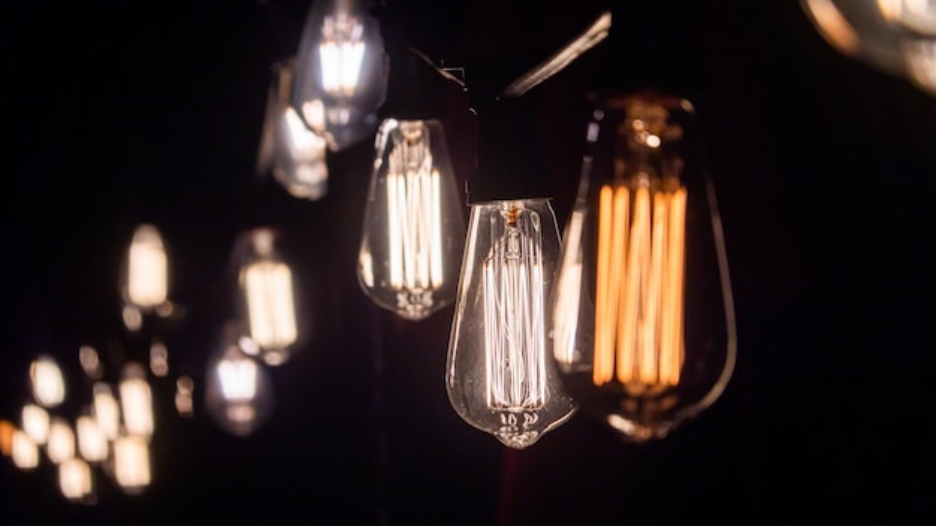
Q1. Give the range difference of the white glowing bulb at (506, 325) relative to the spiral filament at (640, 287). Report lengths in cm. Answer in a sentence.
A1. Measured from the camera, the white glowing bulb at (506, 325) sits behind the spiral filament at (640, 287) by 13.9 centimetres.

Q2. For this image, determine the depth of the bulb glass envelope at (643, 272). Report lengths in cm. Answer in a sentence.
A2. Seen from the camera, the bulb glass envelope at (643, 272) lies at a depth of 62.5 centimetres.

Q3. Is point (921, 66) further away from the camera than point (374, 283)?
A3. No.

Q4. Of the two, point (875, 147) and point (603, 365), which is closest to the camera? Answer in a sentence.
A4. Between point (603, 365) and point (875, 147), the nearer to the camera turns out to be point (603, 365).

Q5. I want to know how far the bulb glass envelope at (643, 272) is from the spiral filament at (640, 287). Report lengths in cm. Answer in a sentence.
A5. The distance from the bulb glass envelope at (643, 272) to the spiral filament at (640, 287) is 0.5 centimetres.

